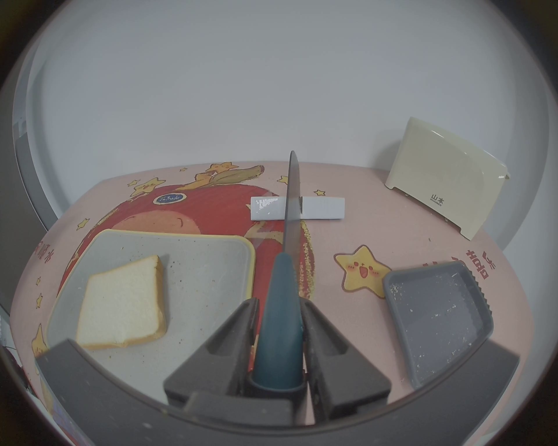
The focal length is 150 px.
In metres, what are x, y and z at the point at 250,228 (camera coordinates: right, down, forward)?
(-0.033, 0.007, 0.173)

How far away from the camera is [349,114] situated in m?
0.288

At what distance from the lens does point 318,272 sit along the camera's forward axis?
0.433 ft

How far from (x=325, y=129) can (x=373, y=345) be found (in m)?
0.393

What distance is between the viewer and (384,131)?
309 millimetres

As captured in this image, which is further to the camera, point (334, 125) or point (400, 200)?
point (334, 125)

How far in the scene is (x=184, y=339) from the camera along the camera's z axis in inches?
3.12

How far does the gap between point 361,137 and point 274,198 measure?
32.4 cm

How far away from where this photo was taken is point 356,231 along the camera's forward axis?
17.5 cm

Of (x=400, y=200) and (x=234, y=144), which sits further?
(x=234, y=144)

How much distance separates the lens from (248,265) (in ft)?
0.433

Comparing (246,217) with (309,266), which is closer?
(309,266)

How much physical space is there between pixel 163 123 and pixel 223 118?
160 mm

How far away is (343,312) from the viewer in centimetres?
10.3

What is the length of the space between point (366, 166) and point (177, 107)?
1.671ft

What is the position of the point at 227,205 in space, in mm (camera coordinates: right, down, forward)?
(-72, -24, 208)

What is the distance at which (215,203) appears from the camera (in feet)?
0.696

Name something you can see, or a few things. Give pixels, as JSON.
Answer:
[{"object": "blade", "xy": [289, 232]}, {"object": "plate", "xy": [442, 314]}]
